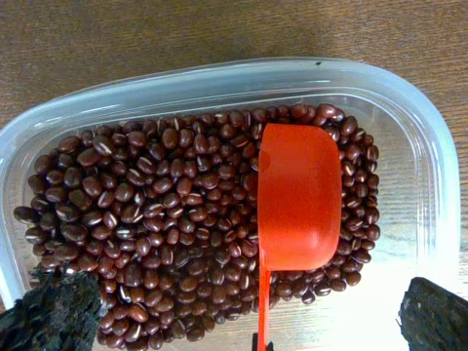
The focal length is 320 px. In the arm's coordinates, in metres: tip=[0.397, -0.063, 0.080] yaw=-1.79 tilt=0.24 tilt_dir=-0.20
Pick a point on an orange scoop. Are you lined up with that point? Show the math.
Orange scoop: at (298, 157)
Going straight down, the gripper lands at: (255, 261)
Offset right in the image: about 0.014 m
Offset up in the image: about 0.038 m
Image right, in the arm's axes = (cos(yaw), sin(yaw)) = (cos(-1.79), sin(-1.79)) = (-0.217, -0.976)
Image up, in the arm's axes = (-sin(yaw), cos(yaw)) = (0.976, -0.217)
Move = offset right * image right + offset up * image up = 0.014 * (-0.217, -0.976) + 0.038 * (0.976, -0.217) = (0.034, -0.022) m
Target = tip + move = (0.397, -0.063) + (0.034, -0.022) = (0.431, -0.085) m
Distance to move = sqrt(0.034^2 + (-0.022)^2) = 0.040 m
Lined up (within 0.02 m)? 0.040 >= 0.02, so no
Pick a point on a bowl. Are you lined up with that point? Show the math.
Bowl: at (348, 322)
Going straight down, the gripper lands at: (255, 261)
Offset right in the image: about 0.057 m
Offset up in the image: about -0.075 m
Image right, in the arm's axes = (cos(yaw), sin(yaw)) = (cos(-1.79), sin(-1.79)) = (-0.217, -0.976)
Image up, in the arm's axes = (-sin(yaw), cos(yaw)) = (0.976, -0.217)
Move = offset right * image right + offset up * image up = 0.057 * (-0.217, -0.976) + (-0.075) * (0.976, -0.217) = (-0.086, -0.039) m
Target = tip + move = (0.397, -0.063) + (-0.086, -0.039) = (0.311, -0.102) m
Distance to move = sqrt((-0.086)^2 + (-0.039)^2) = 0.094 m
Lined up (within 0.02 m)? 0.094 >= 0.02, so no
